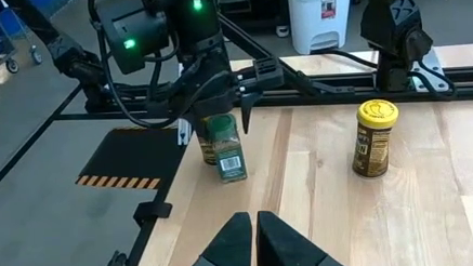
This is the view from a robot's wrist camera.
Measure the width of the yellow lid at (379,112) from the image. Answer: Maybe 5.0 cm.
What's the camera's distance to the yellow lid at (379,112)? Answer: That's 44.7 cm.
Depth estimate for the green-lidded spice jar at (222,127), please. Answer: Roughly 49.2 cm from the viewpoint.
